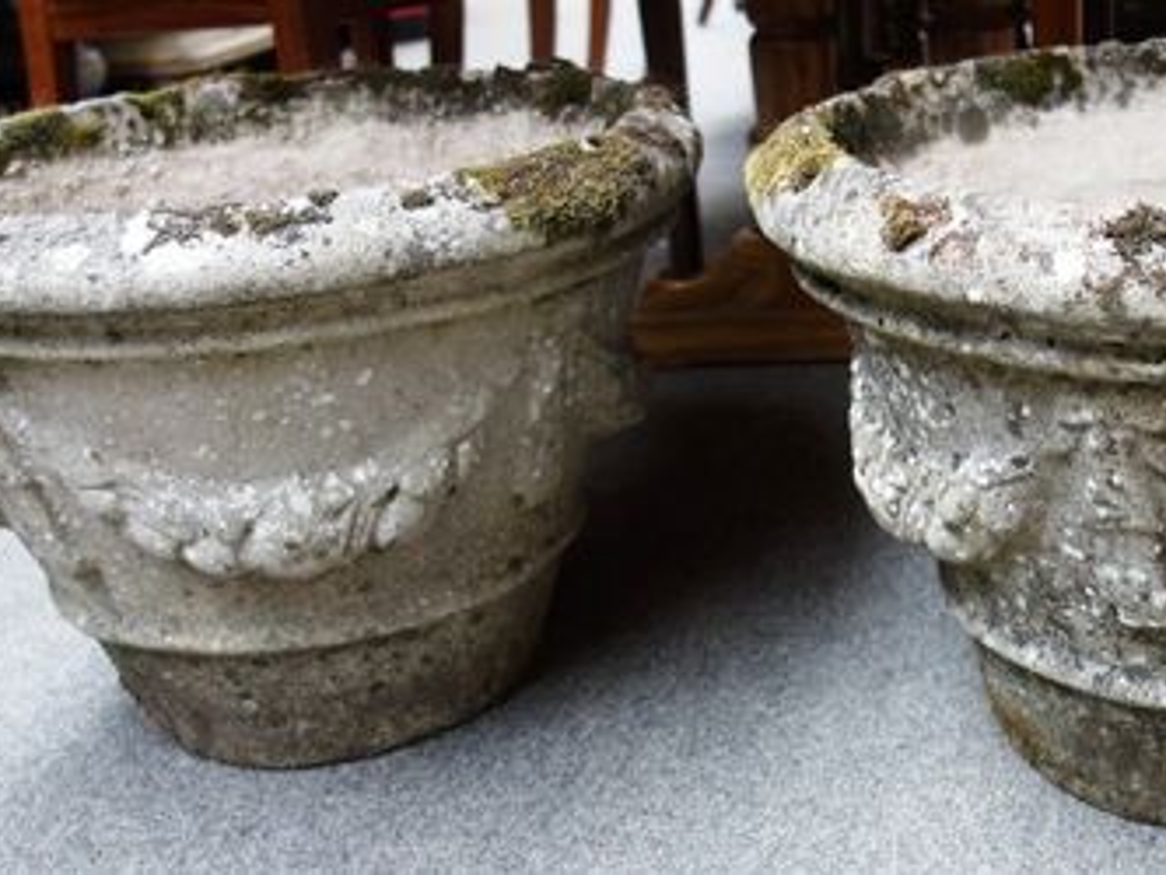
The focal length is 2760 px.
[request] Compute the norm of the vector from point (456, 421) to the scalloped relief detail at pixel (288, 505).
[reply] 10.3 centimeters
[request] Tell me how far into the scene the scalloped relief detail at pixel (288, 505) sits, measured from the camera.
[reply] 149.5 centimeters
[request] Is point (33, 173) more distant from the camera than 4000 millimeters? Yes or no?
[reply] no
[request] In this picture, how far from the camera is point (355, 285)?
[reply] 143.0 centimeters
